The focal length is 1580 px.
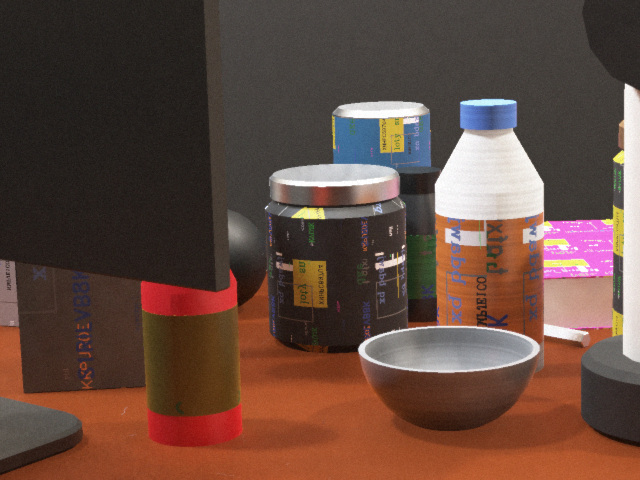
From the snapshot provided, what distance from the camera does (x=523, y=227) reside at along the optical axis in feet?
2.749

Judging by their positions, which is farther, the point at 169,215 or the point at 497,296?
the point at 497,296

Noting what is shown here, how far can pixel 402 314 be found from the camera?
3.037ft

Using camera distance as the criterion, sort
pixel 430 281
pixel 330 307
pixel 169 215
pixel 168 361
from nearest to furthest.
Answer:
pixel 169 215 → pixel 168 361 → pixel 330 307 → pixel 430 281

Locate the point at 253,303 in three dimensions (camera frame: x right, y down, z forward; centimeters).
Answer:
(-4.4, 4.2, 104.2)

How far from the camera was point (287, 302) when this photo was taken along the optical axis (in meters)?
0.912

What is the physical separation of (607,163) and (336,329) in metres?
0.655

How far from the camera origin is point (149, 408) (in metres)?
0.761

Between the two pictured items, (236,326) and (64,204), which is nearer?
(64,204)

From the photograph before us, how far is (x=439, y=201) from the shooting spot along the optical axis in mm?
851

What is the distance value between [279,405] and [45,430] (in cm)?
12.6

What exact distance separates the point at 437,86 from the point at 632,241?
0.731 metres

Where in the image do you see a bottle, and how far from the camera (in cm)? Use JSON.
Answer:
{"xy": [490, 228], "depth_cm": 83.4}

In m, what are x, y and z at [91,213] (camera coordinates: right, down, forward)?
(-0.089, -0.010, 0.616)

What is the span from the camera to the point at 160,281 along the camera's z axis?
1.964 ft

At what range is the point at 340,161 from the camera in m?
1.061

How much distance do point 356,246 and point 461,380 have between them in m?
0.179

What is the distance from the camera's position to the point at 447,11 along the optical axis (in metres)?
1.442
